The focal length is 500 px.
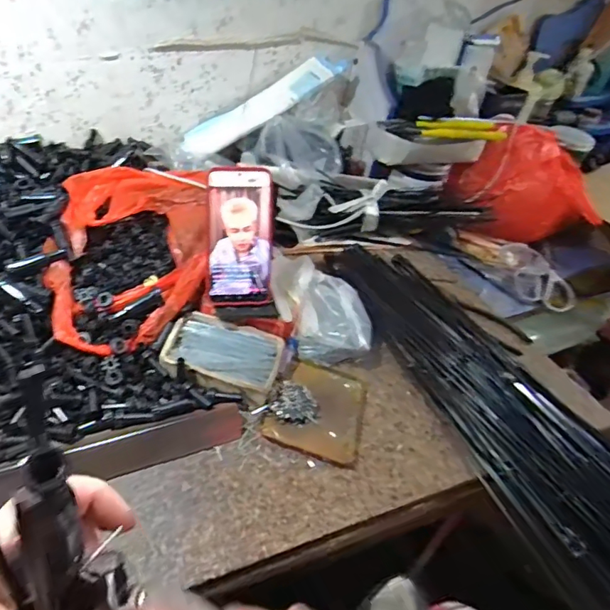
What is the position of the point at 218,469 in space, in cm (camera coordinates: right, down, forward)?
(-9.2, 16.3, 51.7)

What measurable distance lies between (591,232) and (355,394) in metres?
0.739

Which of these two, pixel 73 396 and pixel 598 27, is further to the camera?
pixel 598 27

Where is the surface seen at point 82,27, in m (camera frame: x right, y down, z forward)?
(-0.339, -0.424, 0.672)

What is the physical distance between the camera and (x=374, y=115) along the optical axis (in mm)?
965

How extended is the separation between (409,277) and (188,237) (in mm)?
337

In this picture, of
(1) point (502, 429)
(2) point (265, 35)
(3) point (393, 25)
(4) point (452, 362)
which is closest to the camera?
(1) point (502, 429)

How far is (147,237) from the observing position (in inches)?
25.30

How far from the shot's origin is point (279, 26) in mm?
843

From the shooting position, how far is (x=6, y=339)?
0.514 metres

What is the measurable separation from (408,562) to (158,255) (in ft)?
1.625

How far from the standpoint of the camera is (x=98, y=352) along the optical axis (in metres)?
0.546

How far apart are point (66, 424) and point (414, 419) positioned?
1.258ft

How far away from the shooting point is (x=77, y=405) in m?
0.505

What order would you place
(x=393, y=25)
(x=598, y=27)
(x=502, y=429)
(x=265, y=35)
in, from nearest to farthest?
(x=502, y=429) → (x=265, y=35) → (x=393, y=25) → (x=598, y=27)

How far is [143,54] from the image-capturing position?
0.745m

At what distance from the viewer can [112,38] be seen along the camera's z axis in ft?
2.312

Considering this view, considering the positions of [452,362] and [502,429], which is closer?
[502,429]

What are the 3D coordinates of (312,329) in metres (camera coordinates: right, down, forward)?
(0.002, 0.027, 0.640)

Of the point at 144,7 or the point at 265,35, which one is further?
the point at 265,35

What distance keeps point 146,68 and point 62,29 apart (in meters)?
0.145

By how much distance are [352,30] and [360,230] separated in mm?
393

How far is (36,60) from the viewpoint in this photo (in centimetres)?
66.7
